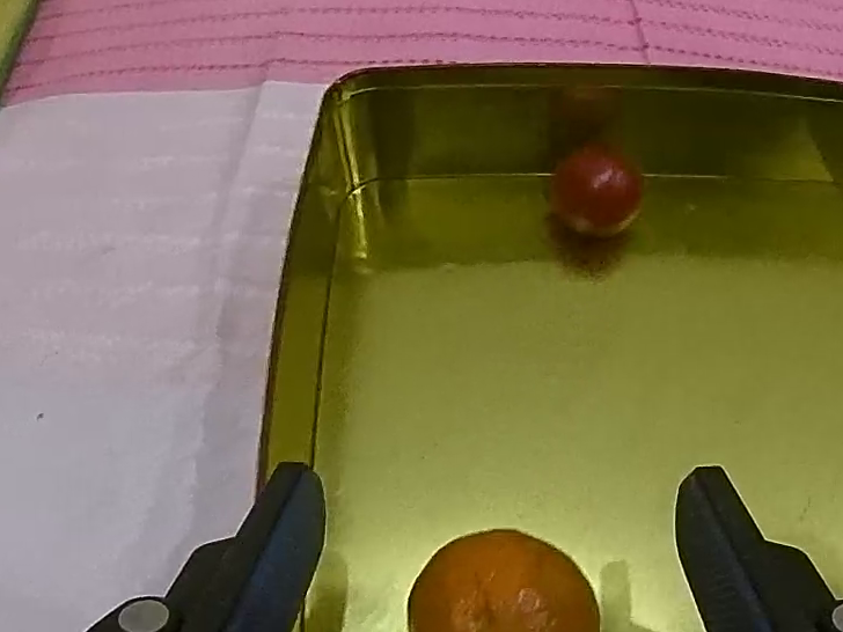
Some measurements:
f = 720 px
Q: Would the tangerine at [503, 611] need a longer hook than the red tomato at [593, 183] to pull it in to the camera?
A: No
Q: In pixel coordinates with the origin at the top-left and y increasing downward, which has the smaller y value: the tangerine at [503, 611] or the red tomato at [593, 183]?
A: The red tomato
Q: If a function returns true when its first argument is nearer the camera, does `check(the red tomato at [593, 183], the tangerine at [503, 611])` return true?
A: No
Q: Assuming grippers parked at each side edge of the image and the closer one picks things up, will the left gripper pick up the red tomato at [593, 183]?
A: No
